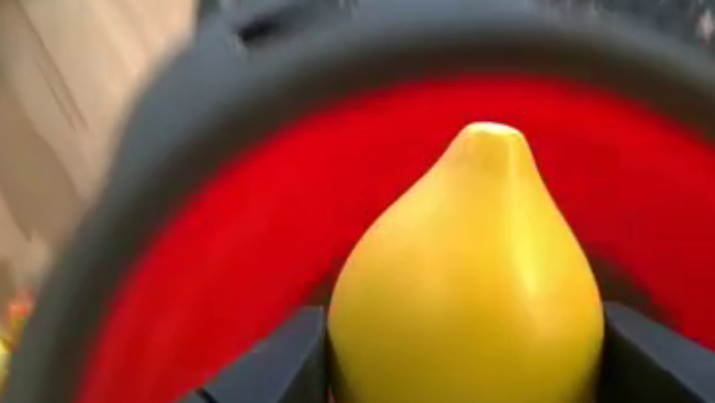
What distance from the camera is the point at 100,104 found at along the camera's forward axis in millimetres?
430

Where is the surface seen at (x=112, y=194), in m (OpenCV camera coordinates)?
(-0.055, -0.001, 0.151)

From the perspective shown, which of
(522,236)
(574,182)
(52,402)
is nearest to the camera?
(522,236)

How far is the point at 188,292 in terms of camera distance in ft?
0.55

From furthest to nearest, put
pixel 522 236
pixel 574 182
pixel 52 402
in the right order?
pixel 574 182
pixel 52 402
pixel 522 236

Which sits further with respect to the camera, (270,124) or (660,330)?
(270,124)

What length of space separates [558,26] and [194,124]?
8.5cm

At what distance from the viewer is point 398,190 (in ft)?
0.58

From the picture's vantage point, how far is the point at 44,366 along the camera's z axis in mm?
143

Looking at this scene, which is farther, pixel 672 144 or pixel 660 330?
pixel 672 144

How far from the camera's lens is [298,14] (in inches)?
6.19

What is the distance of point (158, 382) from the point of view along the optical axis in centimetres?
16.6

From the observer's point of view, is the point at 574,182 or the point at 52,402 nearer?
the point at 52,402

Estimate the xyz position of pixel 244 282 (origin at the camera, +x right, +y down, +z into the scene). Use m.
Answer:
(-0.030, 0.022, 0.177)

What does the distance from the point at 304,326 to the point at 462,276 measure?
0.03 metres

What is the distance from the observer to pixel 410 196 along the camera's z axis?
0.316 feet

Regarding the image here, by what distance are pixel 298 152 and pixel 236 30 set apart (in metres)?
0.03

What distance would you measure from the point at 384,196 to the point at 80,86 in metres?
0.33

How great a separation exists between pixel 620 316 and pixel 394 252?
0.04m

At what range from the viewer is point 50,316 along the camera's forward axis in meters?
0.14

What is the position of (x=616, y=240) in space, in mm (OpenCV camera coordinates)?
(72, 11, 175)

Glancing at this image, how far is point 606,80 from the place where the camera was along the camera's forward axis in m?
0.14
